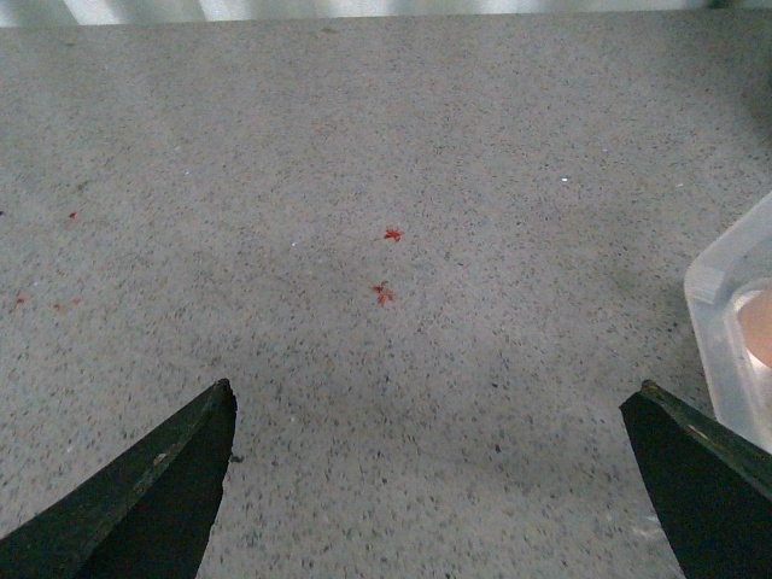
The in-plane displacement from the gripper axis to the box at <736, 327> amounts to 15.4 cm right and 5.3 cm down.
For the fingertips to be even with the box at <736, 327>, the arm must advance 10.6 cm.
